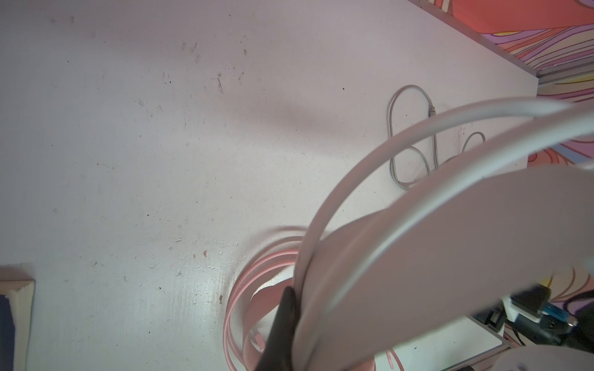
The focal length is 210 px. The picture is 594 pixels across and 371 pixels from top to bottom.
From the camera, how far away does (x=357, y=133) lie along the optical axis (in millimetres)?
343

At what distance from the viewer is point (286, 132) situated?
0.29 m

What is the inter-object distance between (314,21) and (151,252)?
35.7cm

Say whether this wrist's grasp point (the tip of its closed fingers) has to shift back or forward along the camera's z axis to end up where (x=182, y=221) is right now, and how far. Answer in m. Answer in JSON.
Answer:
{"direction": "forward", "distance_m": 0.158}

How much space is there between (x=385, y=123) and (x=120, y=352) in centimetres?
47.1

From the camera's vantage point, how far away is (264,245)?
29.5 centimetres

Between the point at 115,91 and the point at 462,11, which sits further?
the point at 462,11

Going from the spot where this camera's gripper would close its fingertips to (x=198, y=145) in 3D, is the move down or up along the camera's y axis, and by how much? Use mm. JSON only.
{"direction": "up", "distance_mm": 92}

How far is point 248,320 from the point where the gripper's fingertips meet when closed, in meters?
0.22

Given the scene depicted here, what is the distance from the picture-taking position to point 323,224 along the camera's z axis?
97 millimetres

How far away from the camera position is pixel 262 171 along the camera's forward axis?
286 mm

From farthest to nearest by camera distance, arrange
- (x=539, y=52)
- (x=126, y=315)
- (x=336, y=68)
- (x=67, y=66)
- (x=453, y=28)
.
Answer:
1. (x=539, y=52)
2. (x=453, y=28)
3. (x=336, y=68)
4. (x=126, y=315)
5. (x=67, y=66)

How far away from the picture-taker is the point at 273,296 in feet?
0.89

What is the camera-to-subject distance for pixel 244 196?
0.915 ft

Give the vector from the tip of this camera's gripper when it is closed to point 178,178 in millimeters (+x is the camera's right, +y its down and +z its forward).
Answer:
(-141, -55, 153)

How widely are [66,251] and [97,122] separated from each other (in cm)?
12.8

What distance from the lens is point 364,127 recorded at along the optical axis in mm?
347

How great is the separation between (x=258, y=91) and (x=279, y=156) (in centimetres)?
8.6

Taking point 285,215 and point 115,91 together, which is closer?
point 115,91

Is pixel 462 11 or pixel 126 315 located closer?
pixel 126 315

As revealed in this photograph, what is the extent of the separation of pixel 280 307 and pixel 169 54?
275 millimetres

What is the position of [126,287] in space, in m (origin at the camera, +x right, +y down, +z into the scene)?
(-0.195, 0.112, 0.235)

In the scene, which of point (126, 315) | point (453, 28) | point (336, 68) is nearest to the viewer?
point (126, 315)

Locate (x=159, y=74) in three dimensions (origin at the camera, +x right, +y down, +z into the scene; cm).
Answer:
(-15.5, -11.2, 23.2)

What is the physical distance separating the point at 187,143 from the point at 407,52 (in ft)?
1.29

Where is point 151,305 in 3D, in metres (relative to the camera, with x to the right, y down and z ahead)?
(-0.174, 0.138, 0.246)

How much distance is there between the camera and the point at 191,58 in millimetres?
243
